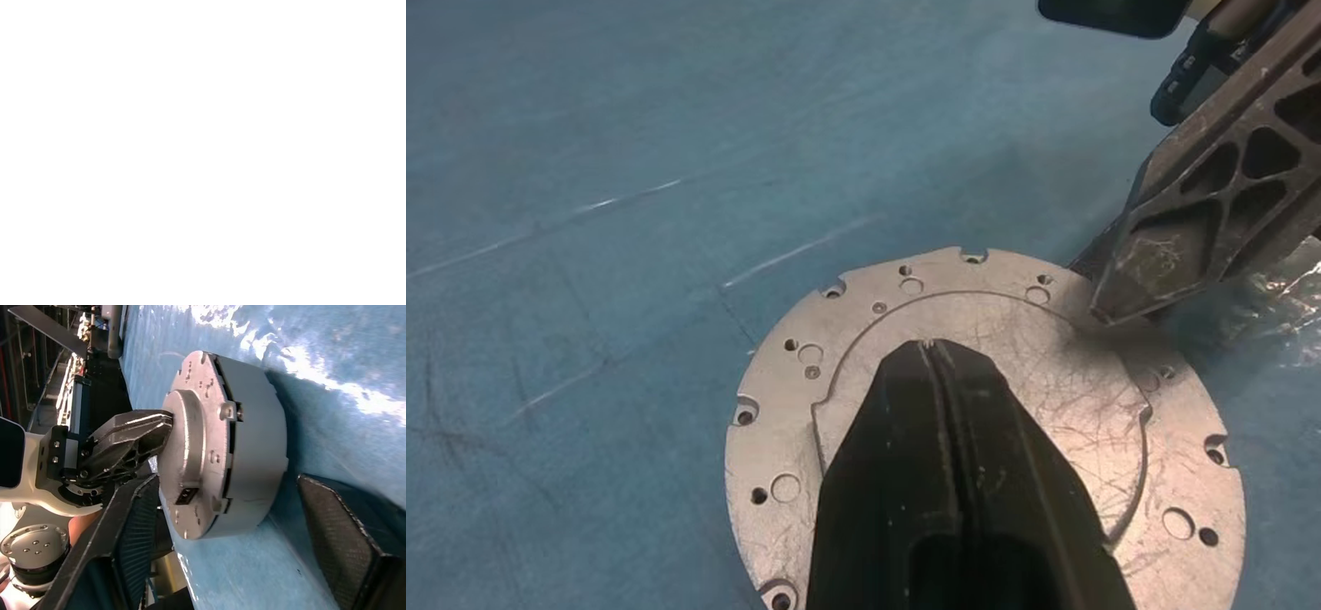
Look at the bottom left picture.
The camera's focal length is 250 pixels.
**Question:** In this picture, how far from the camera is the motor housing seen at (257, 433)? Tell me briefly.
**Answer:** The camera sees the motor housing seen at (257, 433) at a depth of 8.8 centimeters.

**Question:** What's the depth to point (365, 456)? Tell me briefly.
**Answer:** Seen from the camera, point (365, 456) lies at a depth of 7.8 centimeters.

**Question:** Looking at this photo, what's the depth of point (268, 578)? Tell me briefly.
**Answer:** The depth of point (268, 578) is 11.5 centimeters.

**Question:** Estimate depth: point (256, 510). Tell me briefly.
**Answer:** In camera coordinates, point (256, 510) has a depth of 9.9 centimeters.

